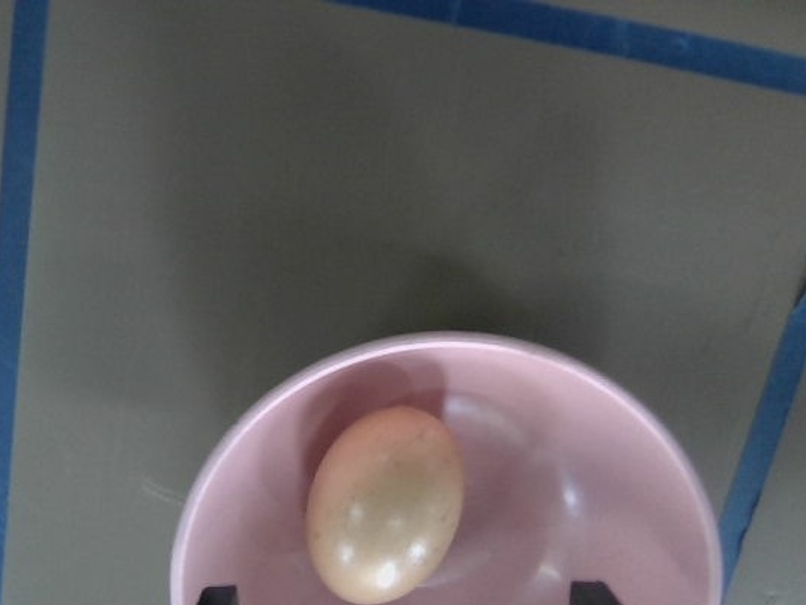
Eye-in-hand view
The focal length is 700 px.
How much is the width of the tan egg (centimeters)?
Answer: 4.3cm
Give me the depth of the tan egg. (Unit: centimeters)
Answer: 18.9cm
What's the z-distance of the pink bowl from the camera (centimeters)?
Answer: 18.9cm
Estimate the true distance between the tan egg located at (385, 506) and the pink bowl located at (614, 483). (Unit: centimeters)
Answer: 6.2cm
